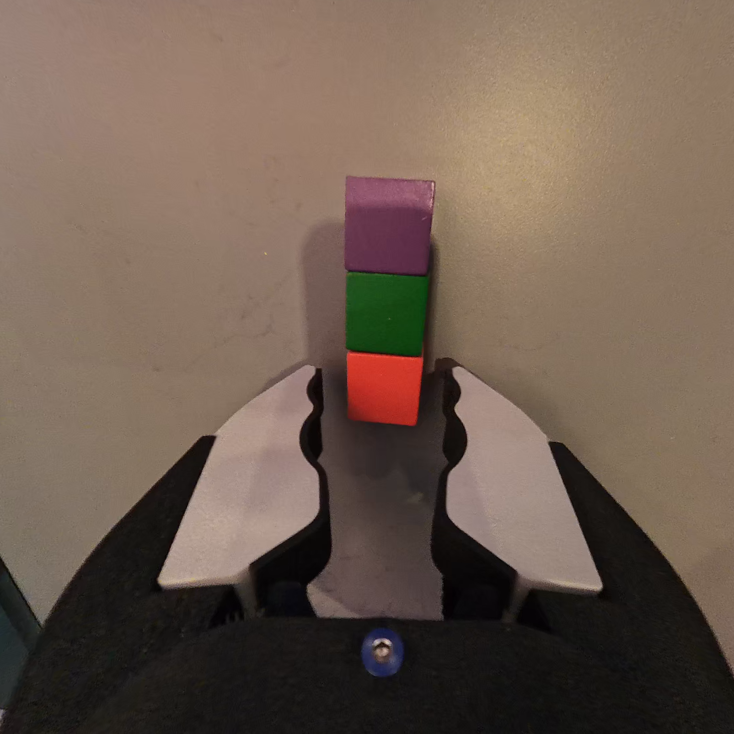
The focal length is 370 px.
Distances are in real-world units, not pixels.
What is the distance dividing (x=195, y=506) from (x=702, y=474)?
0.185m

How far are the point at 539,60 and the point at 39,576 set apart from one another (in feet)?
1.197

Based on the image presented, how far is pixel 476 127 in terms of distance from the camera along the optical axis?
0.118m

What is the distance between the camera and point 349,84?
12.0 cm

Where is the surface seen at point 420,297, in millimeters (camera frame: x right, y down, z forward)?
(17, -20, 113)

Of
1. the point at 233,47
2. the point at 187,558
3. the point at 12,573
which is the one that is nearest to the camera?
the point at 187,558

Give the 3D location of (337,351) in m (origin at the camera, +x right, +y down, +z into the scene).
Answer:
(-0.011, -0.005, 0.151)

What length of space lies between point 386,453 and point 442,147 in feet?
0.387

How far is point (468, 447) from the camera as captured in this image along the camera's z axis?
3.45 inches

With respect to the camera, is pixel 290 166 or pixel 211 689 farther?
pixel 290 166

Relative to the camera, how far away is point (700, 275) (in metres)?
0.119

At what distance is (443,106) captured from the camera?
0.118 m

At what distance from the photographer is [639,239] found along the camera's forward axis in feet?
0.390

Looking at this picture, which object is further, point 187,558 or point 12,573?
point 12,573

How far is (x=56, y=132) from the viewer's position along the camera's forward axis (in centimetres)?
14.1

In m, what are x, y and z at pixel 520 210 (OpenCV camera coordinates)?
(0.051, -0.051, 0.123)

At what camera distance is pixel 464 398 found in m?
0.107

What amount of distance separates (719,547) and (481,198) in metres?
0.182

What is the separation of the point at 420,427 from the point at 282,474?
0.086 m

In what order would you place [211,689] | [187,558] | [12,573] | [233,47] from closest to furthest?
[211,689] < [187,558] < [233,47] < [12,573]

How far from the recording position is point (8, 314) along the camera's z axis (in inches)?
6.77

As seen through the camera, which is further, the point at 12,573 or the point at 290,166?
the point at 12,573

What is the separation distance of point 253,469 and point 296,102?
0.114 meters
